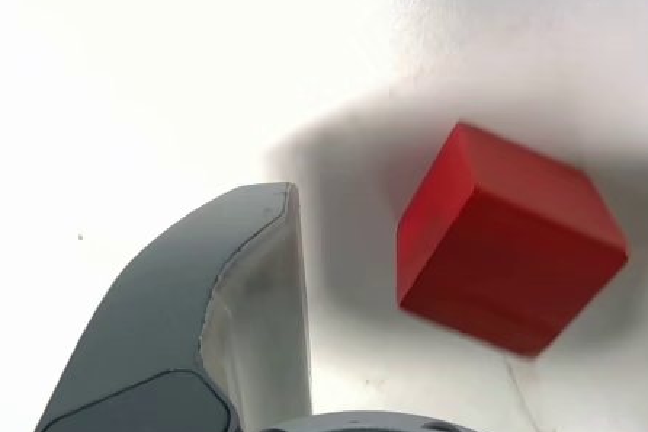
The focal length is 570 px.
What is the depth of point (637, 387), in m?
0.200
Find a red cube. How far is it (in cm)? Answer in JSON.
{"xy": [507, 240], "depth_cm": 12.8}
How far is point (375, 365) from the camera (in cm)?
21.5
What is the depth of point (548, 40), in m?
0.141
